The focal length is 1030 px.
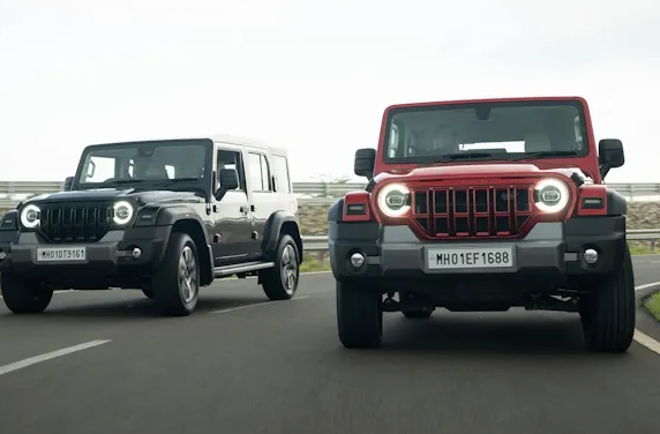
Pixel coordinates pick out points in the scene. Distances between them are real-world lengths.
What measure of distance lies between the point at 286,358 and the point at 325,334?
158cm

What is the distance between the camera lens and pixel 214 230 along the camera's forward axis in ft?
36.7

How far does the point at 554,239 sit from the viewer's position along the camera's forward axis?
674cm

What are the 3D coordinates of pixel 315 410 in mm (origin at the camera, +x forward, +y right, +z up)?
(4947, -69, -925)

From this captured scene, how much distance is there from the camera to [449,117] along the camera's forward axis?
8634mm

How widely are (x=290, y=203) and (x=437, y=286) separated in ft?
22.8

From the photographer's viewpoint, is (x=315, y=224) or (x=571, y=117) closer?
(x=571, y=117)

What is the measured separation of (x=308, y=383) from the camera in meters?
5.77

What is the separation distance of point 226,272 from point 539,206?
5.19 metres

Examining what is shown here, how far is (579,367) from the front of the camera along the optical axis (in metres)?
6.36

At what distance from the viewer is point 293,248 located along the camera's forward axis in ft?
43.7

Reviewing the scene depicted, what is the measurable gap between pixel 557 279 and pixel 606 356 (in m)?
0.64

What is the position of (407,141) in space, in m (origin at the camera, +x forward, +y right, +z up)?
(8.64, 0.65, 0.63)

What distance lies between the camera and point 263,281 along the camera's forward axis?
41.3 ft

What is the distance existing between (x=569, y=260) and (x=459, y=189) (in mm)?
852

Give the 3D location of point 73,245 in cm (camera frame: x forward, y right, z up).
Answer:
(992, -247, -27)

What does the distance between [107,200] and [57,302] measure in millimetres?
2640

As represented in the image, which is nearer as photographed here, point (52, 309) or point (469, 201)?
point (469, 201)

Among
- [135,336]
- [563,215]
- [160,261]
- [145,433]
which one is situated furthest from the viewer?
[160,261]

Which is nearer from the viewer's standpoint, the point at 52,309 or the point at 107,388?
the point at 107,388

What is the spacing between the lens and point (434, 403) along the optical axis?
5134 millimetres

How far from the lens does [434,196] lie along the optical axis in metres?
6.95

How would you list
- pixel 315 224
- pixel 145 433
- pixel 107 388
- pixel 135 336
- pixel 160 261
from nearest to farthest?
pixel 145 433 < pixel 107 388 < pixel 135 336 < pixel 160 261 < pixel 315 224
